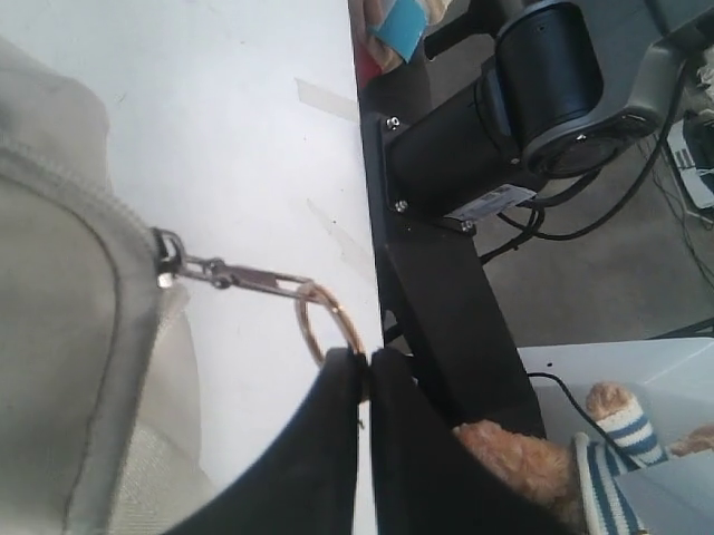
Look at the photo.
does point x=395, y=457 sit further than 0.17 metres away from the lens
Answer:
Nope.
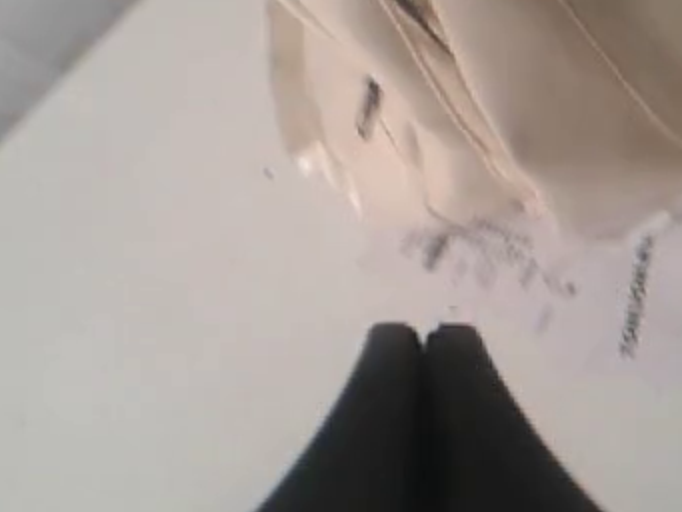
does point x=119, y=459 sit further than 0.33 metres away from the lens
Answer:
Yep.
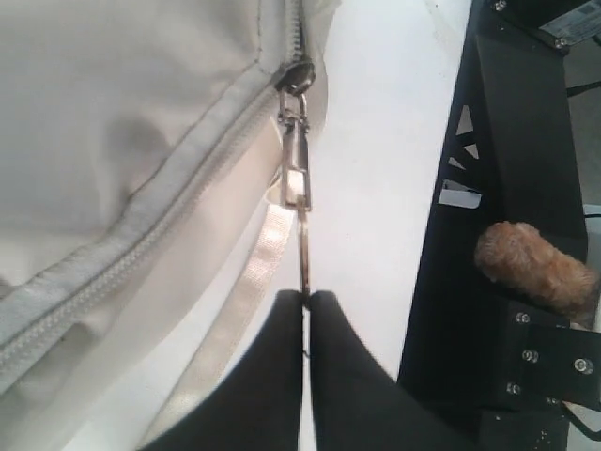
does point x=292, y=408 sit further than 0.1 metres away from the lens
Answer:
Nope.
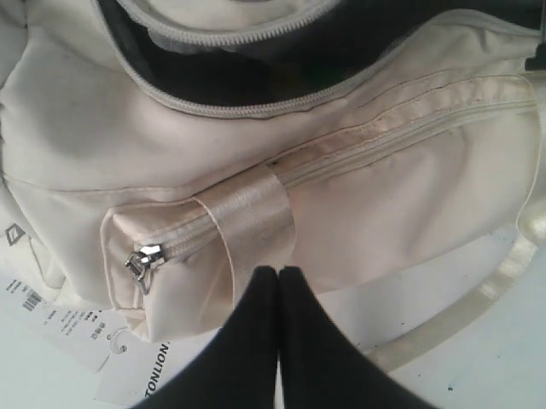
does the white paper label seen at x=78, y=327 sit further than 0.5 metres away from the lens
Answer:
Nope.
